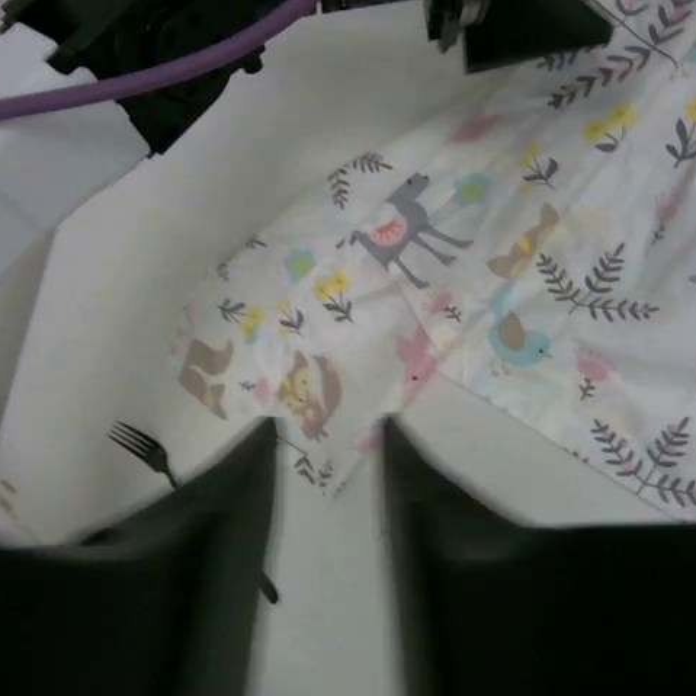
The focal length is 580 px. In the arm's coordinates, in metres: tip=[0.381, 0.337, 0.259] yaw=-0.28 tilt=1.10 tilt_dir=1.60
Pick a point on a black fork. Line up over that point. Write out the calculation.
Black fork: pixel (134, 440)
Going straight down, the gripper lands at: (536, 427)
Gap right in the picture ~ -0.359 m
Gap up in the picture ~ -0.005 m
Picture right, in the arm's axes = (cos(yaw), sin(yaw)) = (cos(-0.28), sin(-0.28)) = (0.961, -0.276)
Picture up, in the arm's axes = (-sin(yaw), cos(yaw)) = (0.276, 0.961)
Move = gap right * picture right + gap up * picture up = -0.359 * (0.961, -0.276) + (-0.005) * (0.276, 0.961) = (-0.346, 0.094) m
Target = tip + move = (0.381, 0.337) + (-0.346, 0.094) = (0.035, 0.431) m
Length of the move = sqrt((-0.346)**2 + 0.094**2) = 0.359 m
Lined up to begin with (within 0.02 m)? 0.359 >= 0.02, so no
